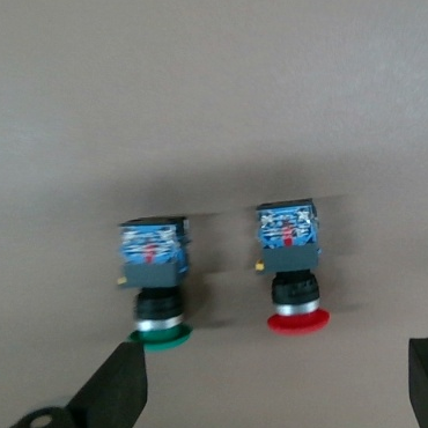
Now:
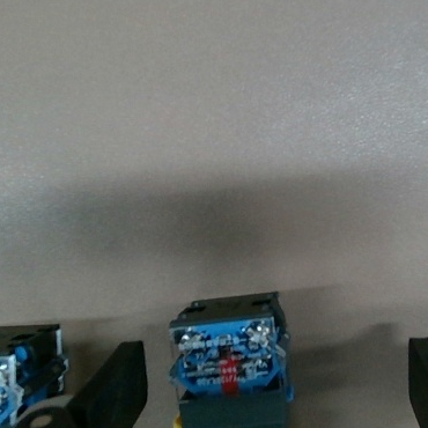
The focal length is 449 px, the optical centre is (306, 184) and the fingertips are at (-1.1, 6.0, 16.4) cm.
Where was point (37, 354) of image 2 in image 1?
[180, 229]
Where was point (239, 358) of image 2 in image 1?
[293, 226]
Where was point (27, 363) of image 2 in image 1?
[177, 232]
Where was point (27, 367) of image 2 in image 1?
[177, 234]
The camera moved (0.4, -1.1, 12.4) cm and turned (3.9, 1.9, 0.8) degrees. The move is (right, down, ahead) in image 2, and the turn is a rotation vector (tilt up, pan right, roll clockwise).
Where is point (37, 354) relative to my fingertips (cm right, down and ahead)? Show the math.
Same point in image 1: (180, 229)
Lens distortion: small
Corrected for the turn = (180, 229) rotated by (-3.9, -1.9, -0.8) degrees = (163, 263)
Disparity in x = 163 - 37 = 126 px
Pixels from centre = 163 - 306 = -143 px
Depth = (focal length * move right - pixels from centre * move ahead) / disparity = (449 * 0.4 - (-143) * 12.4) / 126 = (179.6 - (-1773.2)) / 126 = 1952.8 / 126 = 15.5 cm
Right of the camera = (x - centre x) * depth / focal length = (37 - 306) * 15.5 / 449 = -9.3 cm
Down from the camera = (y - centre y) * depth / focal length = (354 - 184) * 15.5 / 449 = 5.9 cm
From the fingertips = (right, down, depth) - fingertips = (-9.3, 5.9, 15.5) - (-1.1, 6.0, 16.4) = (-8.2, -0.1, -0.9) cm
Is that point where the fingertips would close? no
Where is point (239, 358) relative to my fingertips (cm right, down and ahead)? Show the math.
Same point in image 1: (293, 226)
Lens distortion: small
Corrected for the turn = (293, 226) rotated by (-3.9, -1.9, -0.8) degrees = (279, 257)
Disparity in y = 257 - 358 = -101 px
Pixels from centre = 257 - 184 = 73 px
Depth = (focal length * move down - pixels from centre * move ahead) / disparity = (449 * (-1.1) - 73 * 12.4) / (-101) = (-493.9 - 905.2) / (-101) = -1399.1 / (-101) = 13.9 cm
Right of the camera = (x - centre x) * depth / focal length = (239 - 306) * 13.9 / 449 = -2.1 cm
Down from the camera = (y - centre y) * depth / focal length = (358 - 184) * 13.9 / 449 = 5.4 cm
From the fingertips = (right, down, depth) - fingertips = (-2.1, 5.4, 13.9) - (-1.1, 6.0, 16.4) = (-1.0, -0.6, -2.5) cm
Is that point where the fingertips would close? yes
